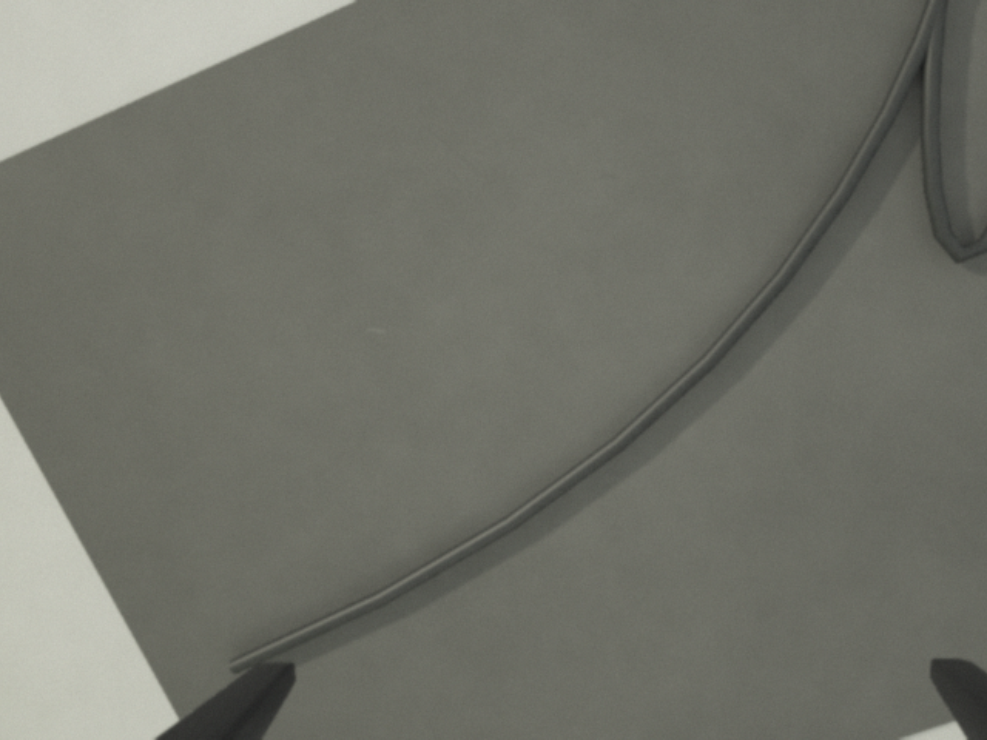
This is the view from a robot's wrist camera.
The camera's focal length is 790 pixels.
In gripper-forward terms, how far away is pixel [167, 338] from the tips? 125 mm.
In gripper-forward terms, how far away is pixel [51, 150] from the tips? 126 mm.
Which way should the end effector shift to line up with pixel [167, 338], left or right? Left.
